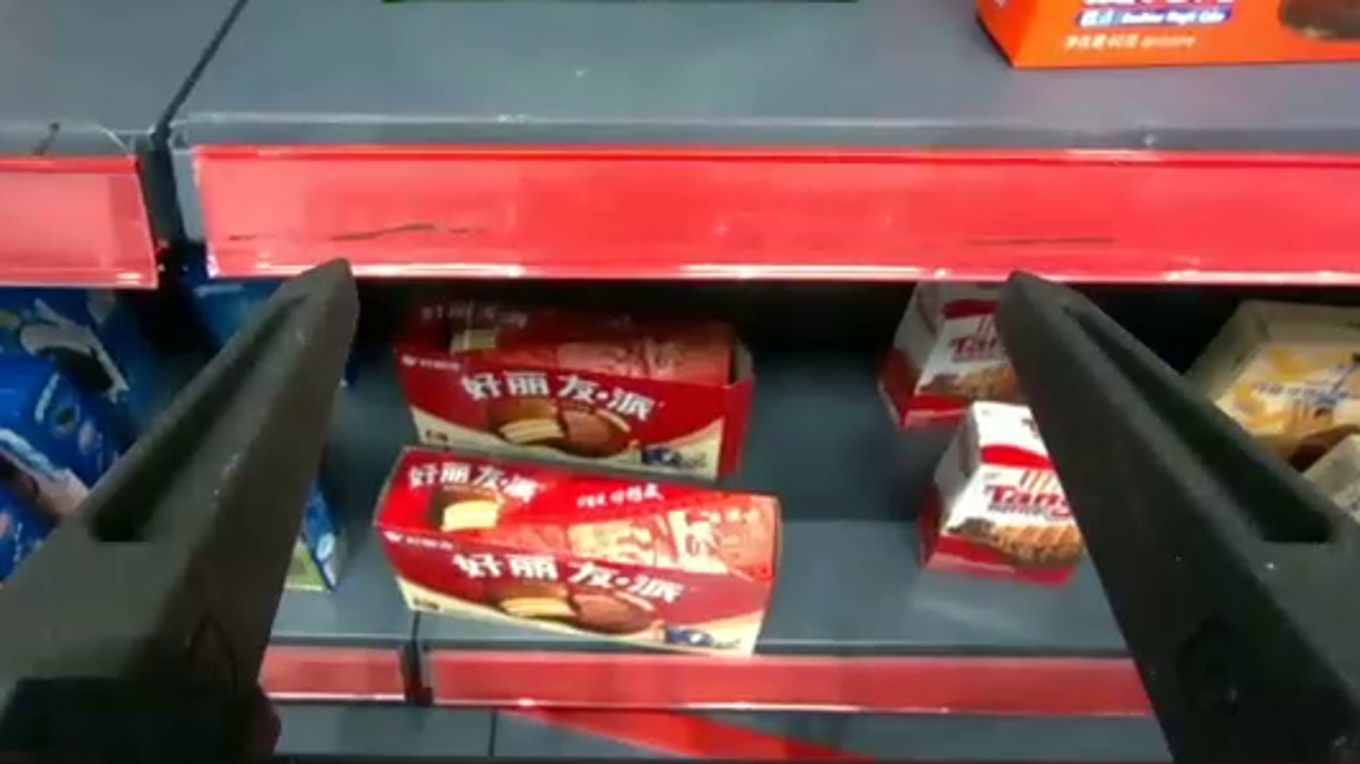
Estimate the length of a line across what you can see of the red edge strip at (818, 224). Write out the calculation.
Actual span ≈ 4.0 cm
Edges: (818, 279), (819, 149)
Apparent span = sqrt((819 - 818)^2 + (279 - 149)^2) = 130 px
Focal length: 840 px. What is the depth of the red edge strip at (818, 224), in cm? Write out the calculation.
Distance from the camera = focal length * actual span / apparent span = 840 * 4.0 / 130 = 25.8 cm
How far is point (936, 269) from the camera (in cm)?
26.0
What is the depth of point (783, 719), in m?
0.627
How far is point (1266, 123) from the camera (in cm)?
24.9
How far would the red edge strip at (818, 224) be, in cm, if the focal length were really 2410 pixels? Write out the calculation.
Distance from the camera = focal length * actual span / apparent span = 2410 * 4.0 / 130 = 74.2 cm
